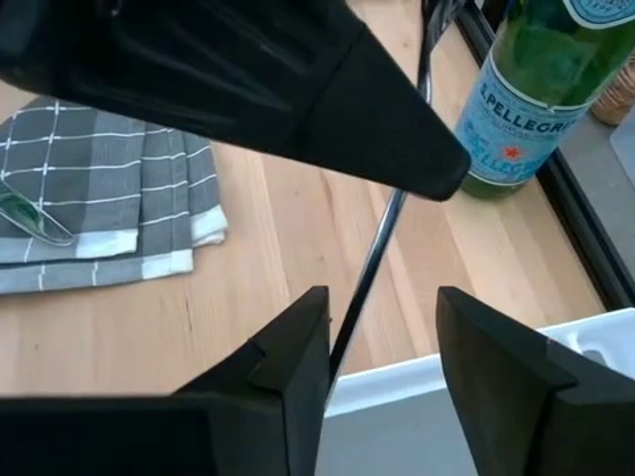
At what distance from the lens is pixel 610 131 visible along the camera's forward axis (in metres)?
1.510

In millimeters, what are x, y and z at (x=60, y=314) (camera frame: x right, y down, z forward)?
(-184, 55, 319)

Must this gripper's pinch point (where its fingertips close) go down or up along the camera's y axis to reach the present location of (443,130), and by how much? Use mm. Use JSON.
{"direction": "up", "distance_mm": 42}

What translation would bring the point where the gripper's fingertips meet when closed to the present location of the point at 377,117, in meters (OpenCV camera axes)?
(-0.005, -0.044, -0.021)

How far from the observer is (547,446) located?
0.192ft

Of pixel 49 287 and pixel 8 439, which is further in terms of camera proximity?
pixel 49 287

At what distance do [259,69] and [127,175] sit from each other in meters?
0.313

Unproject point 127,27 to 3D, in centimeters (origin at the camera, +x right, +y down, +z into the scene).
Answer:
(-3.1, -3.5, 7.4)

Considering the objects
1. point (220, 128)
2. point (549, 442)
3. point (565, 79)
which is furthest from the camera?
point (565, 79)

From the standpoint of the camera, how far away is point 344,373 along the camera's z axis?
30.4 centimetres

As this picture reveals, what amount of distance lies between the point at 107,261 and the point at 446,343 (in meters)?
0.297

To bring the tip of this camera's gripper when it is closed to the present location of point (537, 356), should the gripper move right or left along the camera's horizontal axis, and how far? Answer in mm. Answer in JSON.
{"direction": "right", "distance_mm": 19}

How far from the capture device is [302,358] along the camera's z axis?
0.226 ft

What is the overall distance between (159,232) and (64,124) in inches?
5.21

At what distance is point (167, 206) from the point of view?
352 mm

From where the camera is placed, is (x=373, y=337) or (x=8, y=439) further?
(x=373, y=337)

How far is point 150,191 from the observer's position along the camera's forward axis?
0.357 m

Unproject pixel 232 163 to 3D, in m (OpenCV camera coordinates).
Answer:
(-0.073, -0.064, 0.380)

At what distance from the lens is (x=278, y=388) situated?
6.0 cm

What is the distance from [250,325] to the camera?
31.8 centimetres

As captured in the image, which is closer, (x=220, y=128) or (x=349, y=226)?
(x=220, y=128)

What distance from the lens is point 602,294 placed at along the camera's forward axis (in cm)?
32.9

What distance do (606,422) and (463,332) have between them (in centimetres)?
3.9

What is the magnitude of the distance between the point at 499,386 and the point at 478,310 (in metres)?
0.020

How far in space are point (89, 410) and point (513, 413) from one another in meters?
0.061

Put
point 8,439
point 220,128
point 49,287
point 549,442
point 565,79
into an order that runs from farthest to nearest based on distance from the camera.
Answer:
point 49,287 → point 565,79 → point 220,128 → point 549,442 → point 8,439

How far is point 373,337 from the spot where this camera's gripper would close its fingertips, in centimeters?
21.6
